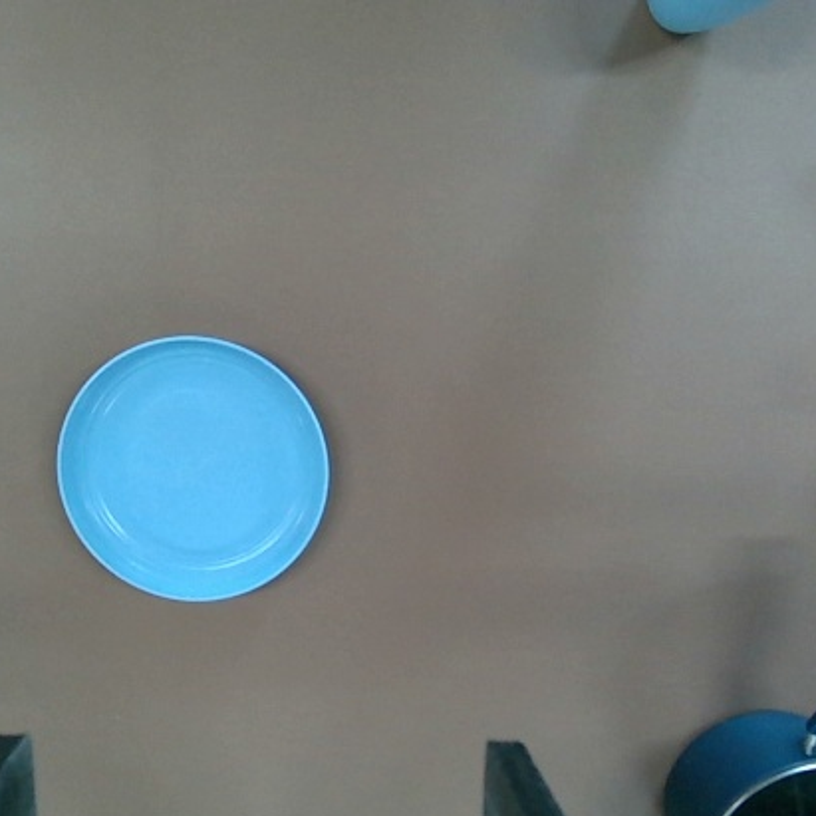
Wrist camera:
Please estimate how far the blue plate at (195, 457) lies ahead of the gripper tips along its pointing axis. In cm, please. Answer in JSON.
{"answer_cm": 42.8}

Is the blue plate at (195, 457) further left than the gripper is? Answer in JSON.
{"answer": true}

